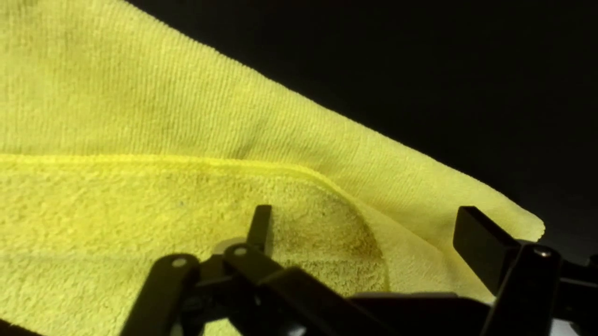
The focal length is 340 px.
point (x=137, y=213) z distance from camera (centimeters):
15.1
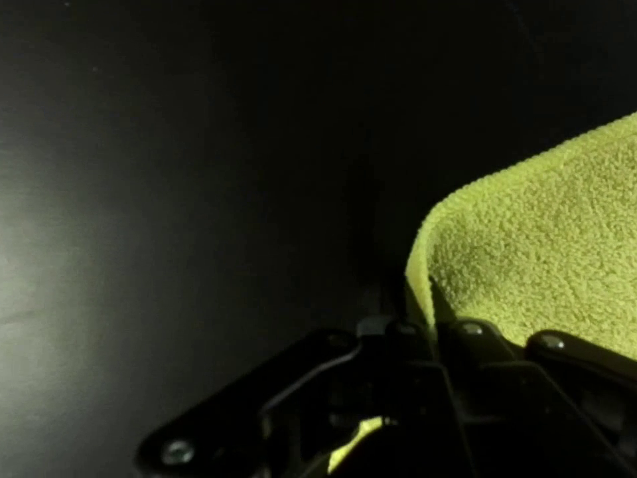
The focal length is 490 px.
the towel at pixel (x=613, y=266) z distance from camera (centimeters):
17.2
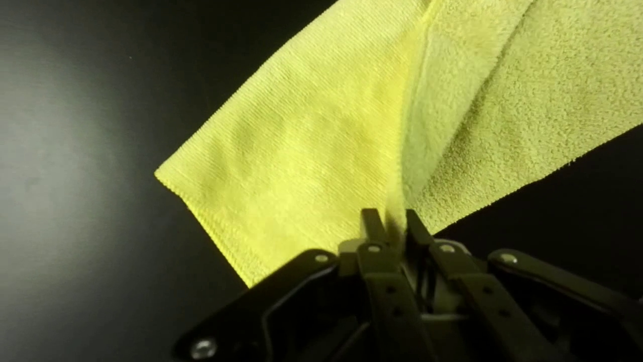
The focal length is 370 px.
the black conference table at pixel (x=66, y=201) z distance from camera (centimeters):
23.5
